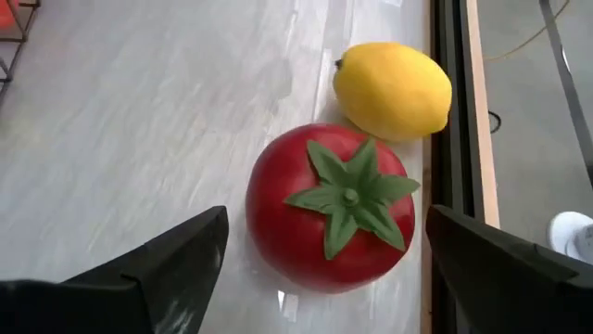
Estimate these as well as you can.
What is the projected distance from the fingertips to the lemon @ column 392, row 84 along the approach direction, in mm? That'd be 66 mm.
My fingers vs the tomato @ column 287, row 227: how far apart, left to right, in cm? From here, 1.5 cm left.
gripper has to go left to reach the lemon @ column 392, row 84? No
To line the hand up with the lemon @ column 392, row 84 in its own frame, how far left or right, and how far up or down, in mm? It's 37 mm right and 41 mm up in the gripper's frame.
